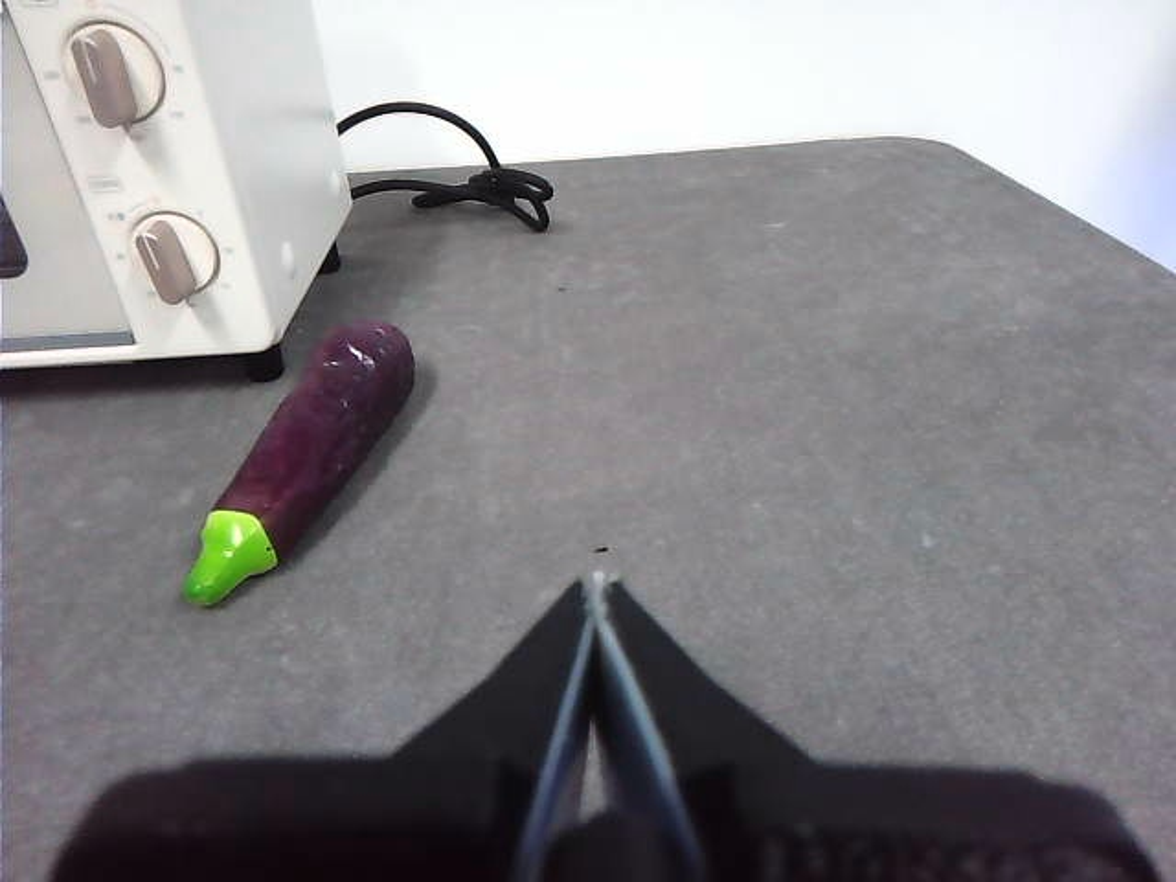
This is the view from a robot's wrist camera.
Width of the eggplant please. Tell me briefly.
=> Close to 36 mm.
